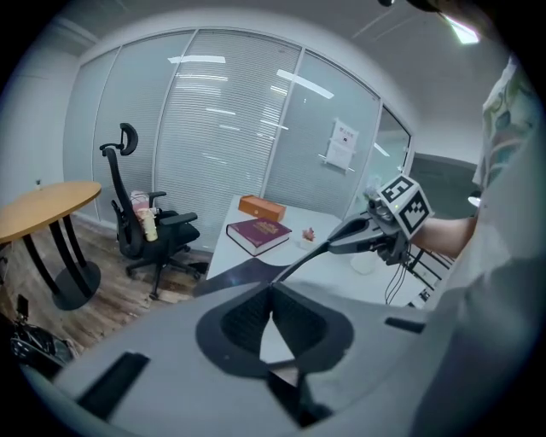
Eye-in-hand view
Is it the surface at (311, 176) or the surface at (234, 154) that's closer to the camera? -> the surface at (234, 154)
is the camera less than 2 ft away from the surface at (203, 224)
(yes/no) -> no
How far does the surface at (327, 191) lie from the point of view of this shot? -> about 4.5 ft
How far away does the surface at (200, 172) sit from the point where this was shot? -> about 3.5 ft
